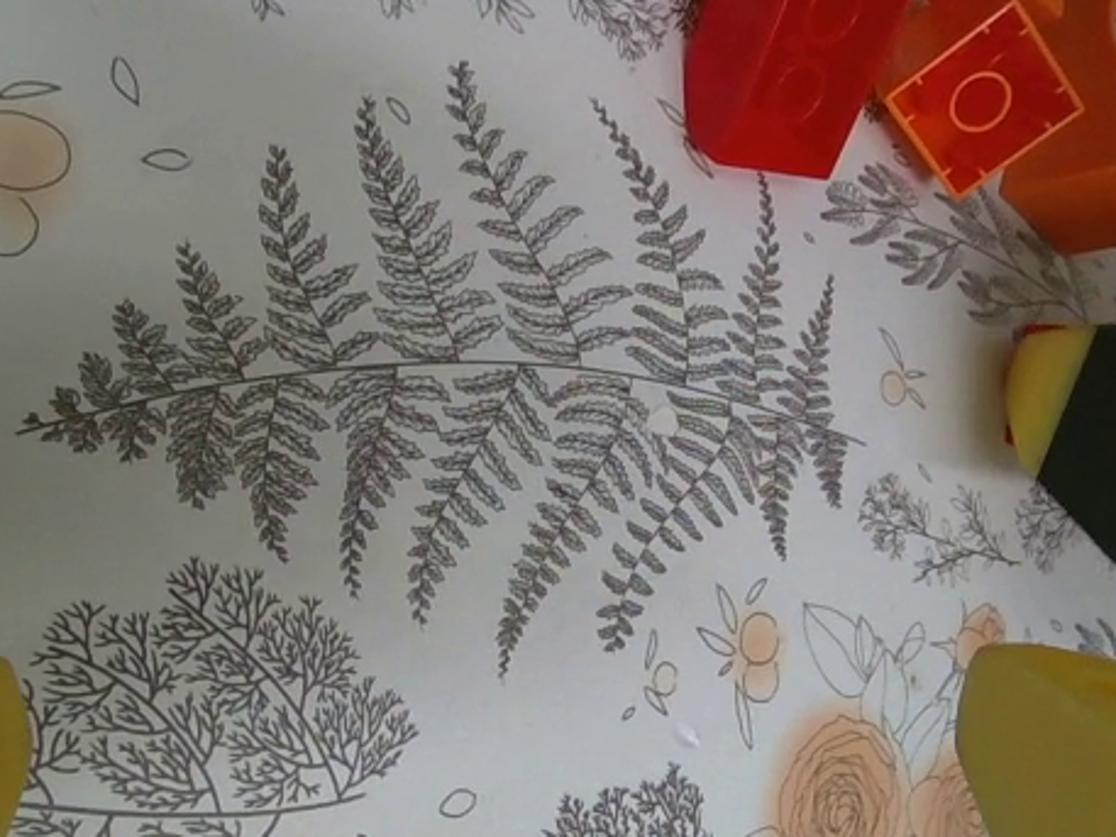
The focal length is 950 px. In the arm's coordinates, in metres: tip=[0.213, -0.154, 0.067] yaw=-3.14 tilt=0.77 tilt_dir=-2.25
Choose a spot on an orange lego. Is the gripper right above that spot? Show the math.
Orange lego: at (975, 89)
Going straight down, the gripper lands at: (296, 618)
Error right in the picture ~ 0.144 m
Error up in the picture ~ 0.102 m
Picture right, in the arm's axes = (cos(yaw), sin(yaw)) = (cos(-3.14), sin(-3.14)) = (-1.000, -0.002)
Picture up, in the arm's axes = (-sin(yaw), cos(yaw)) = (0.002, -1.000)
Move = error right * picture right + error up * picture up = 0.144 * (-1.000, -0.002) + 0.102 * (0.002, -1.000) = (-0.144, -0.102) m
Target = tip + move = (0.213, -0.154) + (-0.144, -0.102) = (0.069, -0.256) m
Distance to move = sqrt((-0.144)**2 + (-0.102)**2) = 0.176 m
Lined up (within 0.02 m)? 0.176 >= 0.02, so no
